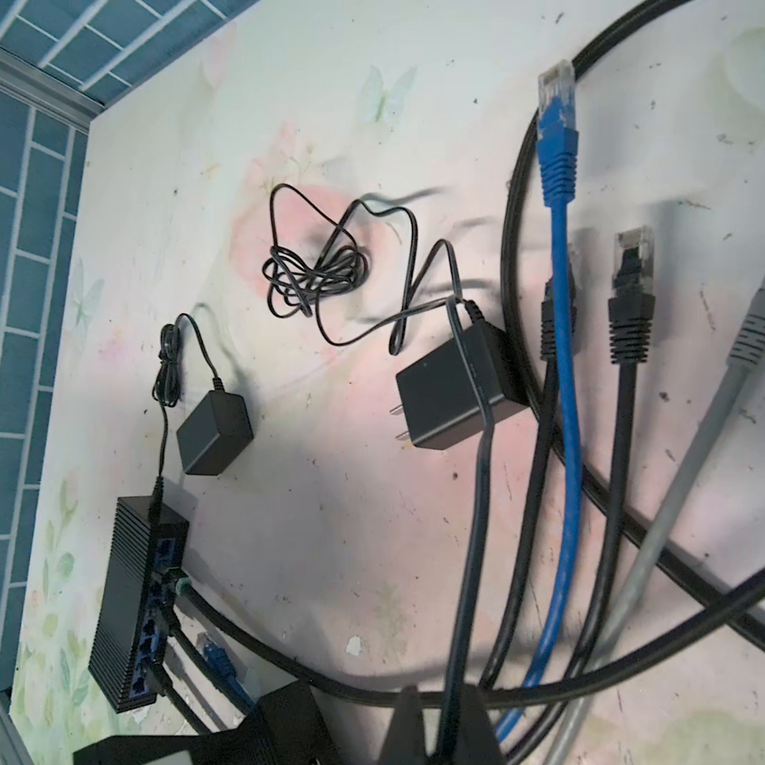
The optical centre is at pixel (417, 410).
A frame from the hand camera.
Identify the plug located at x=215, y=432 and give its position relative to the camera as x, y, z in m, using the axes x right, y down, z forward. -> [-0.142, -0.004, 0.305]
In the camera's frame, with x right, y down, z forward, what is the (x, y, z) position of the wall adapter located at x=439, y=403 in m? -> [0.002, -0.014, 0.201]
